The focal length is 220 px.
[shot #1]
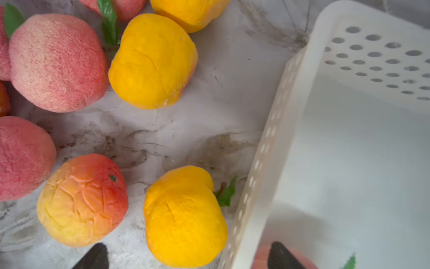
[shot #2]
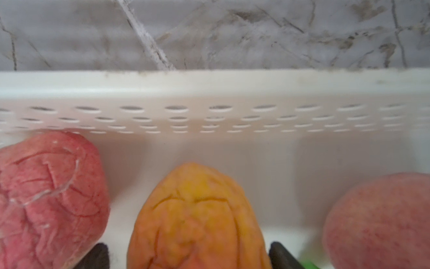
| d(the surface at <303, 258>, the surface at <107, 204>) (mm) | 116 |
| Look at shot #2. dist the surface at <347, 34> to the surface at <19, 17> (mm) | 224 |
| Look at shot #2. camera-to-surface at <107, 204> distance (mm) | 102 |
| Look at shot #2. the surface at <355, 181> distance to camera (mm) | 147 |
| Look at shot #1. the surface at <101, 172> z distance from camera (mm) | 161 |
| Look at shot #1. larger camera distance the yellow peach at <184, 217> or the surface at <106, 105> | surface at <106, 105> |
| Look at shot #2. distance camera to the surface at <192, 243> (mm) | 77 |
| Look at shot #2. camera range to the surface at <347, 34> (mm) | 160 |
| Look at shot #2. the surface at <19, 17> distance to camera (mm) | 130 |
